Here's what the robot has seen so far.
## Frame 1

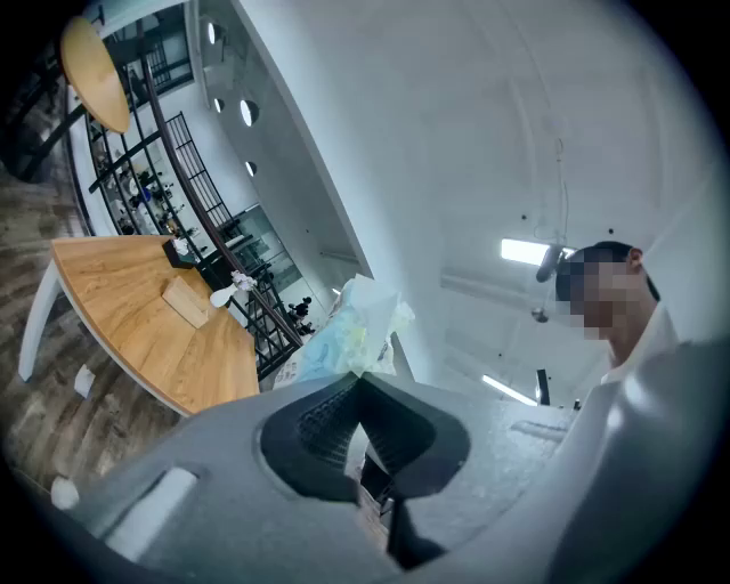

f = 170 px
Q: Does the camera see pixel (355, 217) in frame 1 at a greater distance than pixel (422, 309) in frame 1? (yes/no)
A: No
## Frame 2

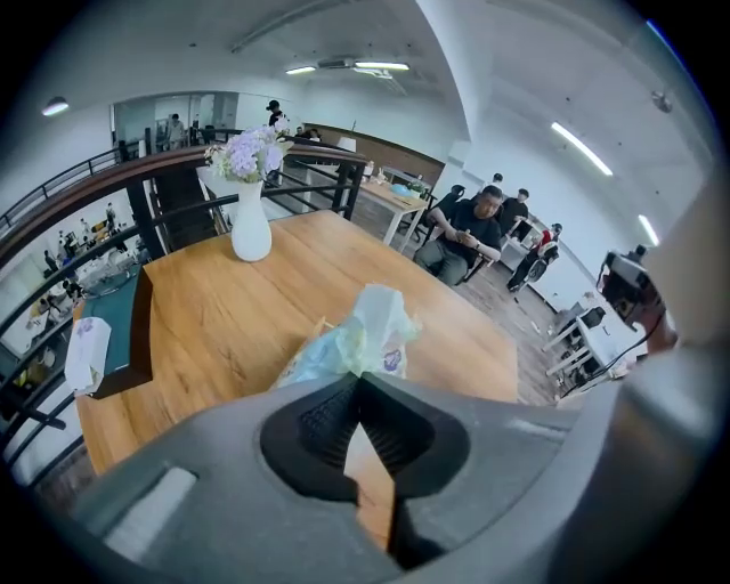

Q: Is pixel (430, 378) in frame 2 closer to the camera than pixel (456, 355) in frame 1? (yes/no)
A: Yes
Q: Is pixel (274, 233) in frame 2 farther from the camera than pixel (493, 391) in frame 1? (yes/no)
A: No
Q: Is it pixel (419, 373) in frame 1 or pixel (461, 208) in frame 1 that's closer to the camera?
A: Pixel (461, 208) in frame 1
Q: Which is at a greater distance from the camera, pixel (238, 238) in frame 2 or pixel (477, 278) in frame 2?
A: Pixel (477, 278) in frame 2
